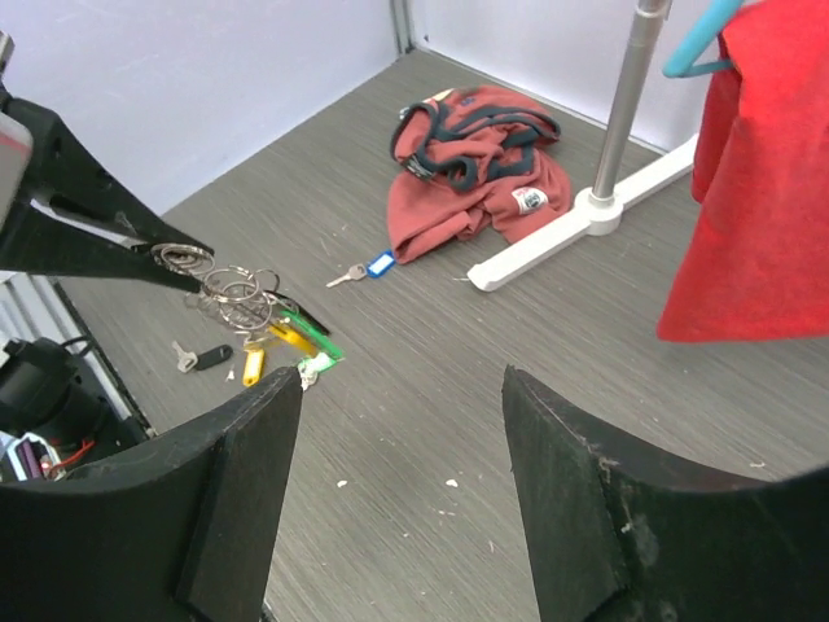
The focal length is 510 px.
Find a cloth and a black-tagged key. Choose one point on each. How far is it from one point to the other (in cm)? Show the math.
Cloth: pixel (468, 145), depth ≈ 62.3 cm
Black-tagged key: pixel (209, 359), depth ≈ 59.2 cm
Offset in the image plane ≈ 40.1 cm
Depth offset = 62.3 - 59.2 = 3.1 cm
Straight-line distance = √(offset in the image plane² + depth offset²) = √(40.1² + 3.1²) = 40.2 cm
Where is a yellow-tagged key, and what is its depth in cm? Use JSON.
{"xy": [254, 363], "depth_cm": 57.6}
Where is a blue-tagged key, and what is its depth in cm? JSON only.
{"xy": [384, 262], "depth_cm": 63.3}
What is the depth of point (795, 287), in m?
0.323
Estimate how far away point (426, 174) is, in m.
0.628
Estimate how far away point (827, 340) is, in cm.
50.1
